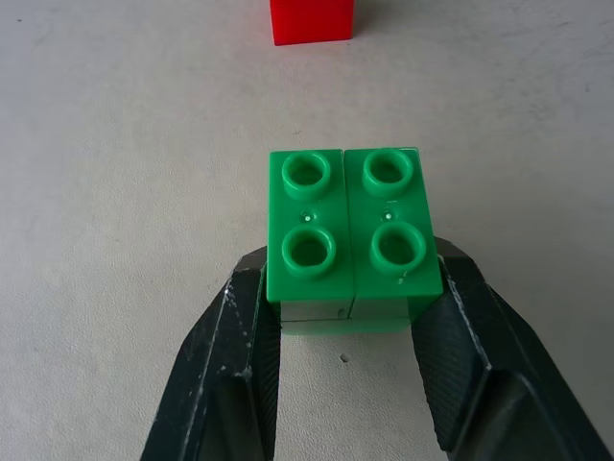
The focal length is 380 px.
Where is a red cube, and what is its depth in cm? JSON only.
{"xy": [301, 21], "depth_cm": 14.3}
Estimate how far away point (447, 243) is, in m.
0.085
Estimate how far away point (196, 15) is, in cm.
15.9
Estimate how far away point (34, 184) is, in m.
0.130
